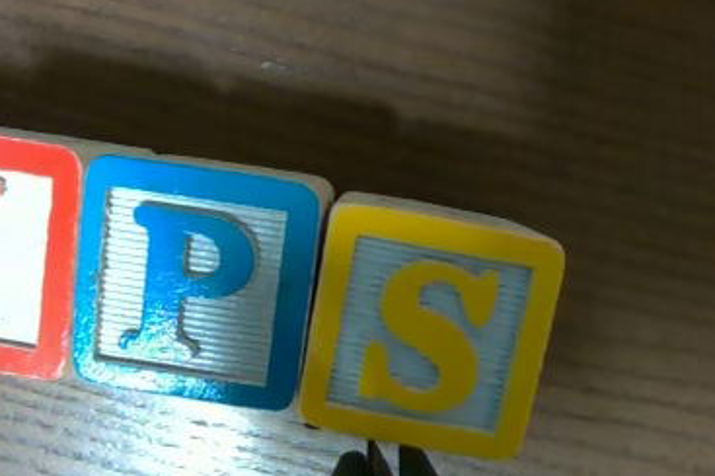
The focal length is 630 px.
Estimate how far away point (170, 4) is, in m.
0.103
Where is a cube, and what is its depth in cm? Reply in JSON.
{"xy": [441, 276], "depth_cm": 7.8}
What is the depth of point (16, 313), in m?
0.080
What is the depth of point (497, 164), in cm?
10.6
